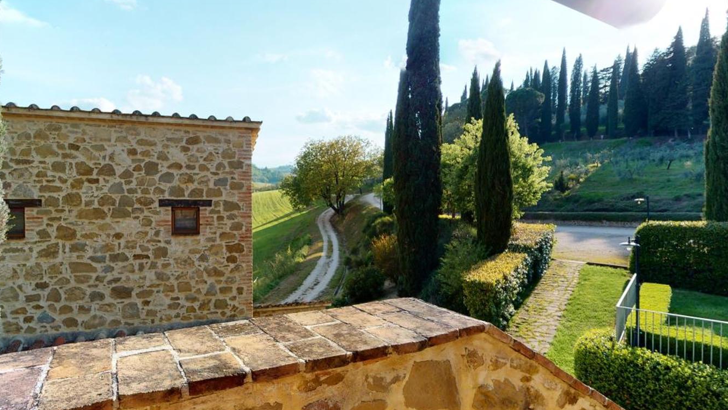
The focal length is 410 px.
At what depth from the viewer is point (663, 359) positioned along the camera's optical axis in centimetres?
602

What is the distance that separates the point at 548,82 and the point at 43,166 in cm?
5188

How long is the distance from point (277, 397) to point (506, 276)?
30.1ft

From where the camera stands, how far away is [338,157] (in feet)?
101

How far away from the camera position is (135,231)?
20.3 ft

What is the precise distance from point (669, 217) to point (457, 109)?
25.1 meters

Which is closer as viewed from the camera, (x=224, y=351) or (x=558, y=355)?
(x=224, y=351)

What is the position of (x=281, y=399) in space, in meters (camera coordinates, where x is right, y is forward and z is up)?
(-0.30, 1.46, -0.70)

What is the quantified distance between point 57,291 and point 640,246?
13.3 metres

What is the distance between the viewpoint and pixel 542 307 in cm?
1045

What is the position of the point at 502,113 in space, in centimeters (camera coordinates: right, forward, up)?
(437, 1369, 291)

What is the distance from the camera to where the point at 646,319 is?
6.91 m

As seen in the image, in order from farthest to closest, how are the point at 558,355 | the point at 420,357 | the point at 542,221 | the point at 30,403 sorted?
the point at 542,221, the point at 558,355, the point at 420,357, the point at 30,403

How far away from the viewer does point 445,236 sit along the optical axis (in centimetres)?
1630

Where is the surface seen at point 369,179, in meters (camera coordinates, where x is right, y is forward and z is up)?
(0.35, 38.50, 2.36)

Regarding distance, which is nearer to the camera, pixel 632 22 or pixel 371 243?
pixel 632 22

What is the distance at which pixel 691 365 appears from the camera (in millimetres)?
5831

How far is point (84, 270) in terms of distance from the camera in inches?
234

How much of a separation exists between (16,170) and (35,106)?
0.97 metres

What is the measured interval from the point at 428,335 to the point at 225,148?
5.70 metres

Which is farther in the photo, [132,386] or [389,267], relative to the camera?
[389,267]

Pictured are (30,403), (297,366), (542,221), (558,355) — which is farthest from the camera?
(542,221)

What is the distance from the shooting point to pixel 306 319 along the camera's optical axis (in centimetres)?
202
